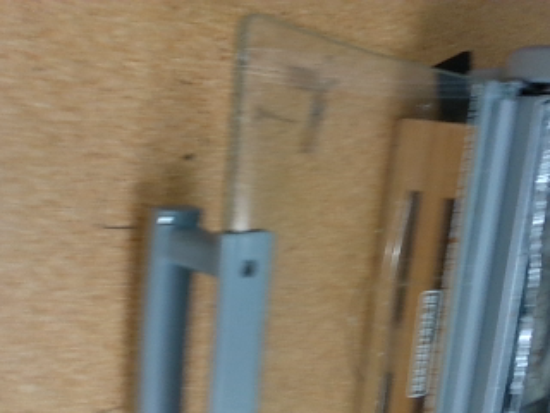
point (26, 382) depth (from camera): 21 centimeters
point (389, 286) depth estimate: 34 centimeters
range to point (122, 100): 21 centimeters
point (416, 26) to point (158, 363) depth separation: 11 centimeters
